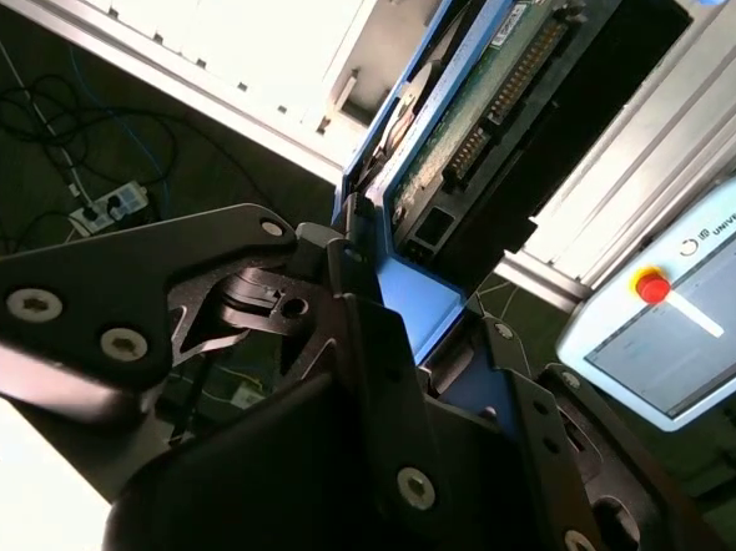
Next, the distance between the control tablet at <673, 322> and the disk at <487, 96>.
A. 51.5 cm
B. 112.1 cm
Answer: A. 51.5 cm
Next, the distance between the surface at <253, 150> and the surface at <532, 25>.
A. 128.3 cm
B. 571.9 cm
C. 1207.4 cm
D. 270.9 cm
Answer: A. 128.3 cm
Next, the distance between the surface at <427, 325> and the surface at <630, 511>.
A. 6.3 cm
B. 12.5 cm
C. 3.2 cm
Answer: A. 6.3 cm
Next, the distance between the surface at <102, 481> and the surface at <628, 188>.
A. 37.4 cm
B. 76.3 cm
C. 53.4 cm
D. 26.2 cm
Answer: C. 53.4 cm
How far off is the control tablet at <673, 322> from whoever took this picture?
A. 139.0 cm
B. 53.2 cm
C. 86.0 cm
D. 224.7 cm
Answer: B. 53.2 cm
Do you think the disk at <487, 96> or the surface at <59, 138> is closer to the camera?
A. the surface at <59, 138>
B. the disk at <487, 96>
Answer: B. the disk at <487, 96>
